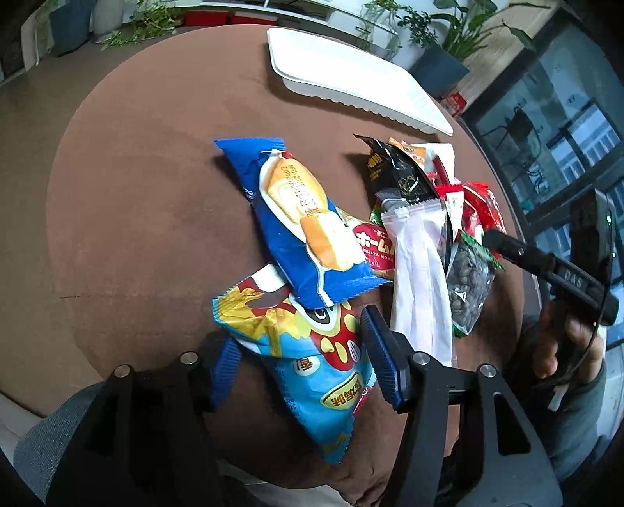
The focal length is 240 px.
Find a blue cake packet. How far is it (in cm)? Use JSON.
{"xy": [317, 252], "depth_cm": 11.1}
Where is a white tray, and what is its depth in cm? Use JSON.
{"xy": [315, 66], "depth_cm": 30.3}
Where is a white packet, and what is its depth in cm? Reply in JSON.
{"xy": [421, 305], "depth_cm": 13.3}
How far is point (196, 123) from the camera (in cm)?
17.6
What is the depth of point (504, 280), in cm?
25.3
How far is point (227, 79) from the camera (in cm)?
21.7
